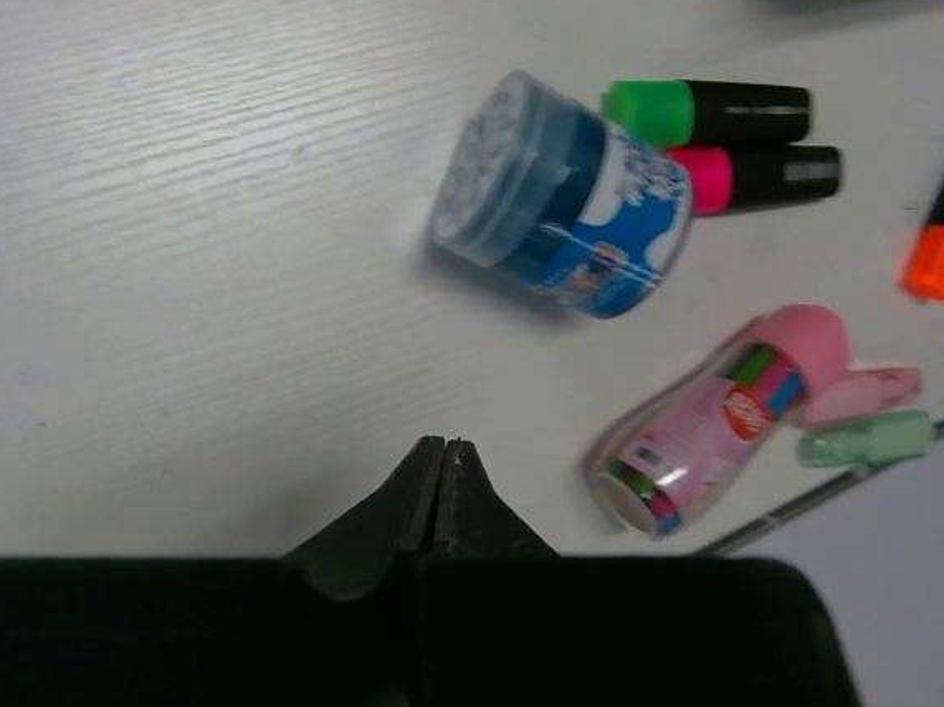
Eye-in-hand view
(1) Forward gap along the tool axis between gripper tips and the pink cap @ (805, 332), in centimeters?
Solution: About 11.4 centimeters.
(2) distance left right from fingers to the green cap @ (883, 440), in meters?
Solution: That's 0.225 meters to the right.
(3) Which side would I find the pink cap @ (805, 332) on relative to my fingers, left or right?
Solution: Right for the pink cap @ (805, 332).
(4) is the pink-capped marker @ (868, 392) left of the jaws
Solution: nope
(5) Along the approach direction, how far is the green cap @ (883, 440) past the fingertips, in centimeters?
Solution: About 11.2 centimeters along the axis.
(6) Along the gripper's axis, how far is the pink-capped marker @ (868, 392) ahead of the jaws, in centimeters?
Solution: That'd be 12.6 centimeters.
